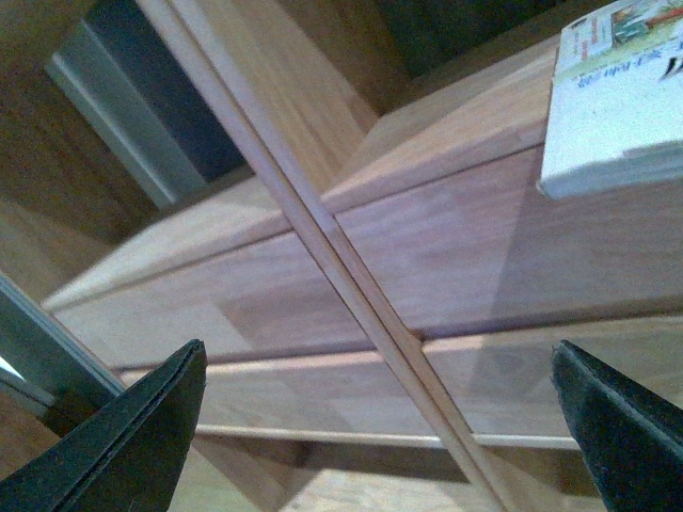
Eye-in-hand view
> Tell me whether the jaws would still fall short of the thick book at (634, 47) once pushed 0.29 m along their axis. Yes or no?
No
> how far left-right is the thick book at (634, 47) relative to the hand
Right by 14.3 cm
